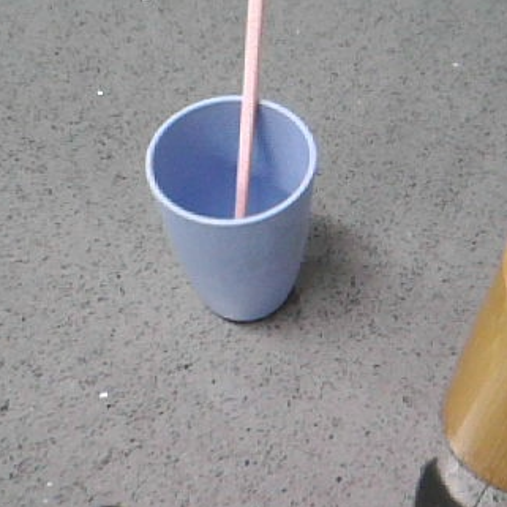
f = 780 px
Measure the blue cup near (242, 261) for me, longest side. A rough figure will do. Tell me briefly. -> 113 millimeters or so.
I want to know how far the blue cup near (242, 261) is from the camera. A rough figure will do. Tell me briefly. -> Depth: 366 millimeters.
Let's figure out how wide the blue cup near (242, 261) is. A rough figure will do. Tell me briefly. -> Maybe 72 millimeters.
